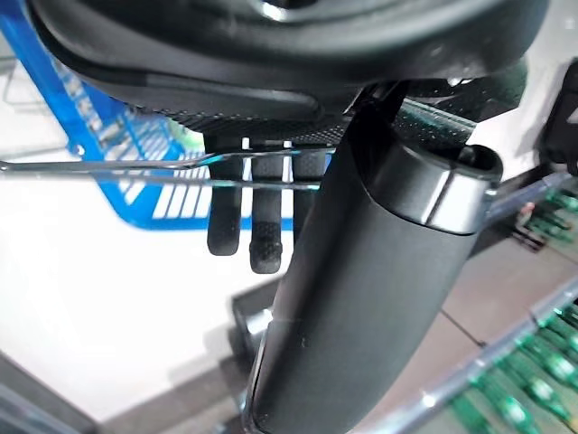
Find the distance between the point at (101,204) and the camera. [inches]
26.4in
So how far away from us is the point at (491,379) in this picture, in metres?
0.891m
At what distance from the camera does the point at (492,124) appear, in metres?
1.290m
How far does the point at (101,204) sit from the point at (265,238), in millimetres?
677mm
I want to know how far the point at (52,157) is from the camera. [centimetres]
57.7cm
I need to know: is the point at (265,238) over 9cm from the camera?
yep
